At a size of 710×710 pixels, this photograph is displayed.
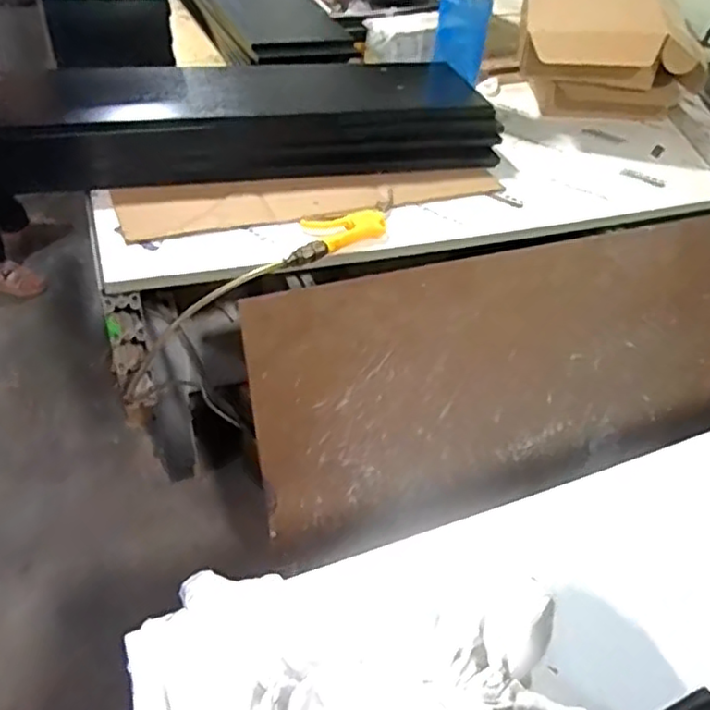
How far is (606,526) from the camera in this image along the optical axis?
618 millimetres

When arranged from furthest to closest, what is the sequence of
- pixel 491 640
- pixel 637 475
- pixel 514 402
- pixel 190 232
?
pixel 514 402 → pixel 190 232 → pixel 637 475 → pixel 491 640

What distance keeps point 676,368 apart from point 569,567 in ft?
3.210

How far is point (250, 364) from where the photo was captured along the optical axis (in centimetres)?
101.9

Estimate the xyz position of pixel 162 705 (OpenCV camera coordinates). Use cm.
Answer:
(-13.7, 24.9, 46.8)

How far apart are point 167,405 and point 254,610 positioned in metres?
1.094

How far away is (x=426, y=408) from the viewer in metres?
1.199

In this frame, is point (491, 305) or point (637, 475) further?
point (491, 305)

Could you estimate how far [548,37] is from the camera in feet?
4.200

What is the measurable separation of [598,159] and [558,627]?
985 millimetres

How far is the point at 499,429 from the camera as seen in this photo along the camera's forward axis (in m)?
1.290

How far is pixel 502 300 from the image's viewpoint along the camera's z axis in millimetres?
1142

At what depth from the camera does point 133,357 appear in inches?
39.58

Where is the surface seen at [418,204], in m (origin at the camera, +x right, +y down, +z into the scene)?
(0.105, -0.248, 1.091)

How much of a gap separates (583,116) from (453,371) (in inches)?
25.77

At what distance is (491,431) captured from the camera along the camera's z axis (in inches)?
50.64

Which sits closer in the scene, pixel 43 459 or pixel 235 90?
pixel 235 90

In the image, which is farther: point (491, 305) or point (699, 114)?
point (699, 114)

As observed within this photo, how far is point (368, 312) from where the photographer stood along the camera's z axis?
1054 millimetres

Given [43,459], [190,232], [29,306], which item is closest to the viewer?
[190,232]

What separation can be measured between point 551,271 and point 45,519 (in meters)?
1.339

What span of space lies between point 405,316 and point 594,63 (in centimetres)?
64.8

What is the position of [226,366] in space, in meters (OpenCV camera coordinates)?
(-0.294, 0.027, 1.520)
